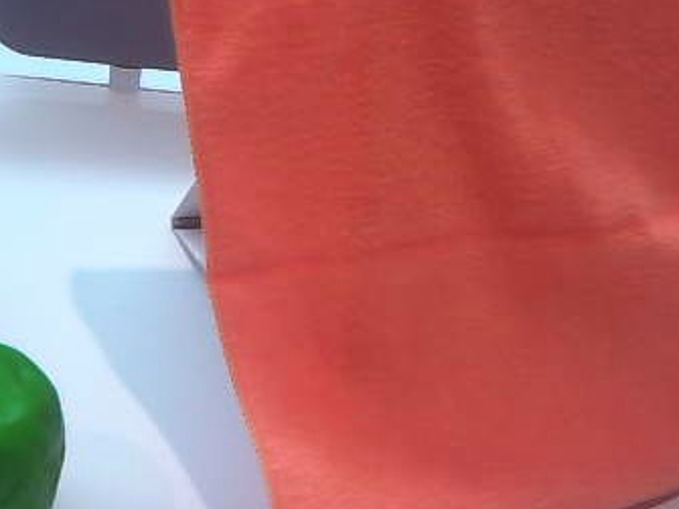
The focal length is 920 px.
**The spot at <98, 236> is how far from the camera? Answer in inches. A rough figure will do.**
It's about 20 in away.

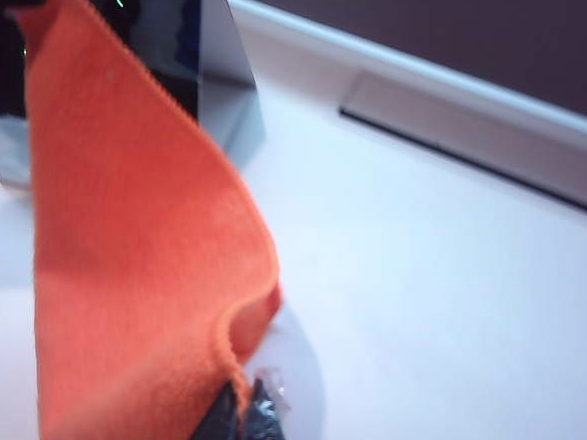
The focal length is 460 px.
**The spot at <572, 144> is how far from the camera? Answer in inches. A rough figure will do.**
It's about 21 in away.

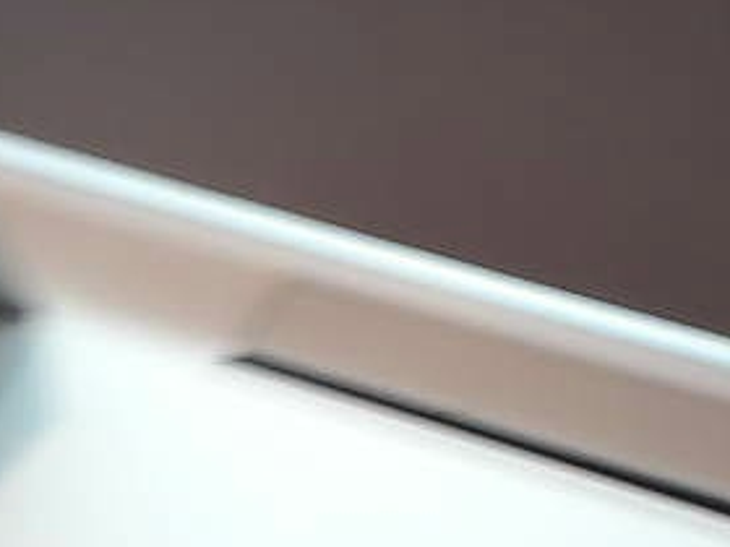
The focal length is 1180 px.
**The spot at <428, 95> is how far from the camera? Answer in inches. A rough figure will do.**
It's about 26 in away.

